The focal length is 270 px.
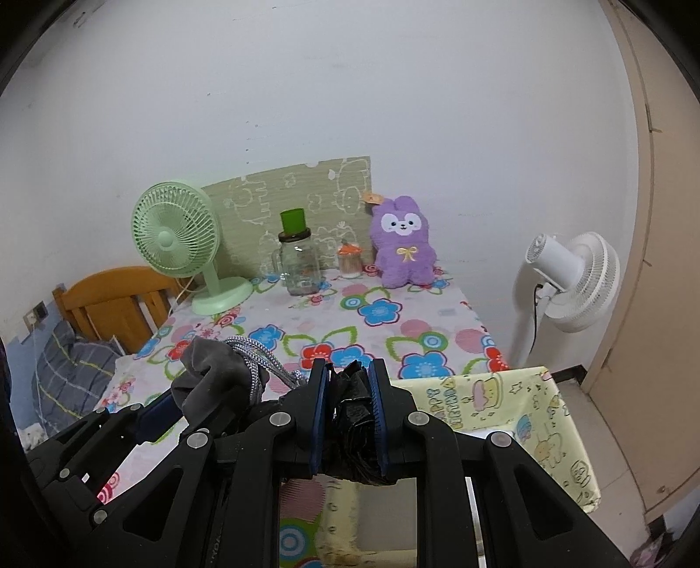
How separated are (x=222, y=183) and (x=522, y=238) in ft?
2.788

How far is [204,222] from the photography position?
453mm

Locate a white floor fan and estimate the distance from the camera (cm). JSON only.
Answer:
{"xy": [573, 280], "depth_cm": 50.5}

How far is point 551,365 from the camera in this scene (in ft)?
3.037

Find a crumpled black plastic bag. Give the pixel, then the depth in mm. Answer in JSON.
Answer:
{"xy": [355, 420], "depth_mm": 100}

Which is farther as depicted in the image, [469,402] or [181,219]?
[181,219]

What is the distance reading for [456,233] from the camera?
2.182ft

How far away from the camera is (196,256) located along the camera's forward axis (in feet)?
1.577

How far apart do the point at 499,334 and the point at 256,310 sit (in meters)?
0.775

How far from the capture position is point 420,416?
7.7 cm

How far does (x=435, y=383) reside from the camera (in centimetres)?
21.7

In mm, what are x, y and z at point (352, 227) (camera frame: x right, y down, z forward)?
(12, -182, 665)

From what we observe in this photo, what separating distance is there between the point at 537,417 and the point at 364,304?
0.385 metres

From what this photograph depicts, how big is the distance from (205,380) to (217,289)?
55.9 centimetres

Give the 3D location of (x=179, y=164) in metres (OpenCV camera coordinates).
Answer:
(-0.459, -0.370, 0.561)

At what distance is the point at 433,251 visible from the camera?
22.53 inches

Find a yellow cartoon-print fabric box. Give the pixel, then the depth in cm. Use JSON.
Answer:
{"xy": [516, 406], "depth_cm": 21.9}

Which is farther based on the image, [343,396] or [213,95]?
[213,95]

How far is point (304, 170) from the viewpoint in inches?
23.36

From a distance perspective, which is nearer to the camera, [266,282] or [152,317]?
[266,282]
